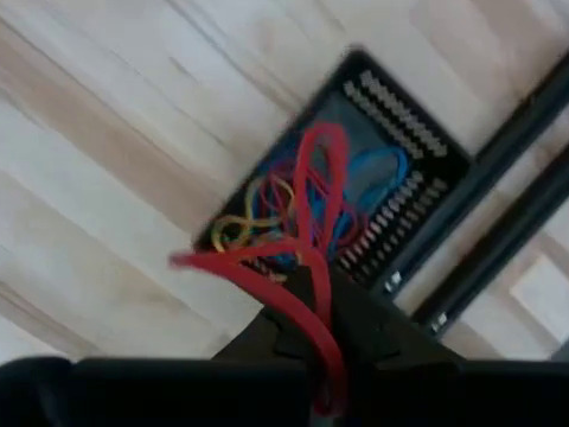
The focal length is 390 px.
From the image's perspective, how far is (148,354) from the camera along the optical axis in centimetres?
29.4

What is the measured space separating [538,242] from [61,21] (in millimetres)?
399

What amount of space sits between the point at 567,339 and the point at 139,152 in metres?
0.41

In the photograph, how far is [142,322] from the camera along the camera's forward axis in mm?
289

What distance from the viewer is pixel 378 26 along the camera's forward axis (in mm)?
276

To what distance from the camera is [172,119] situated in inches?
10.44

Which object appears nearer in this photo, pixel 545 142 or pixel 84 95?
pixel 84 95

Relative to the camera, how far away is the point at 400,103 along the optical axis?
24.4cm

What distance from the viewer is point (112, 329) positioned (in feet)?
0.94

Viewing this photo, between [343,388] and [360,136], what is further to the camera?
[360,136]

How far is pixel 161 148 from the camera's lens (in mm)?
268

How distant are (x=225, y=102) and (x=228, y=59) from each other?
29mm

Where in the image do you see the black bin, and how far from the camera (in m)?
(364, 178), 0.292 m

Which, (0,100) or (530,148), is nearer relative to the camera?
(0,100)

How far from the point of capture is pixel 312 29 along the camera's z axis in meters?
0.27

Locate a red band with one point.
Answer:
[314,203]

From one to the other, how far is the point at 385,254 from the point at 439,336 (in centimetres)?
10.2

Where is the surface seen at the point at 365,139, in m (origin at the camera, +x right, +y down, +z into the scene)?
(0.060, -0.055, 0.288)

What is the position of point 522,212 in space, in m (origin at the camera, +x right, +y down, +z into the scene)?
(0.187, -0.001, 0.305)
